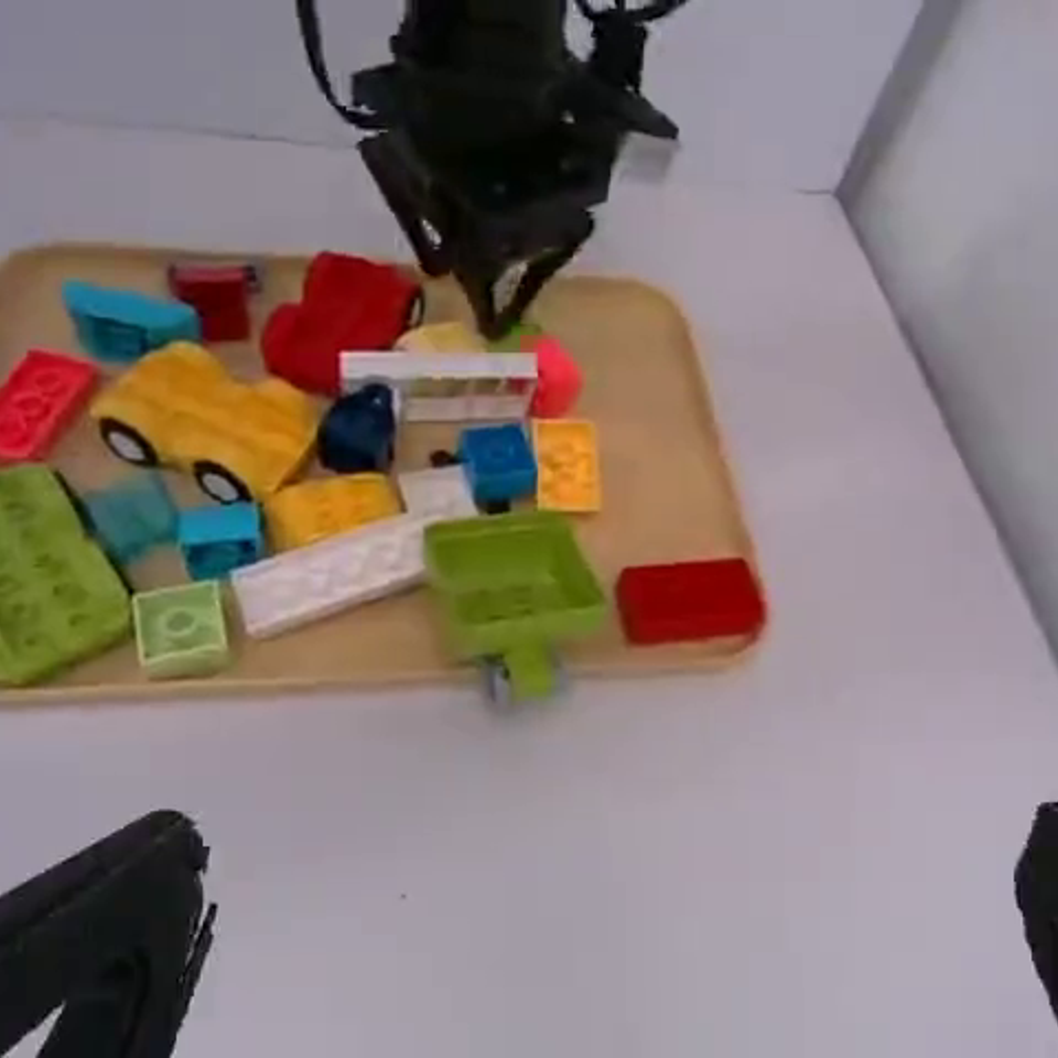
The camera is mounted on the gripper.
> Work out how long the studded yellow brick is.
58 mm end to end.
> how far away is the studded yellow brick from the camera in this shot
I'd estimate 395 mm.
